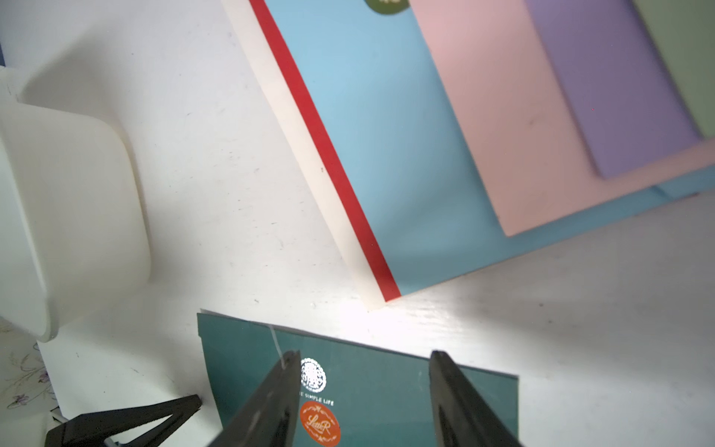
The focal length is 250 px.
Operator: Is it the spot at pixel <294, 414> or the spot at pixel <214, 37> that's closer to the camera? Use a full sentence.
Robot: Depth-wise, of the spot at pixel <294, 414> and the spot at pixel <214, 37>, the nearer is the spot at pixel <294, 414>.
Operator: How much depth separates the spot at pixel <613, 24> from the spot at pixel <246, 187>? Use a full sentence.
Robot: The spot at pixel <246, 187> sits deeper in the scene than the spot at pixel <613, 24>, by 0.08 metres.
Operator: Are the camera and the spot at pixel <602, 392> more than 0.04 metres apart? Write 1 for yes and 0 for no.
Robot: 1
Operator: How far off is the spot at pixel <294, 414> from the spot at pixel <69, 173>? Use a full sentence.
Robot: A string stretched from the spot at pixel <69, 173> to the spot at pixel <294, 414> would measure 0.20 metres.
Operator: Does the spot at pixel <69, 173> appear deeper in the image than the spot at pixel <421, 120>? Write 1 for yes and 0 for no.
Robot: 1
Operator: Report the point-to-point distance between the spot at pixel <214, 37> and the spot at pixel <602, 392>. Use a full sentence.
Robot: From the spot at pixel <214, 37> to the spot at pixel <602, 392> it is 0.24 metres.
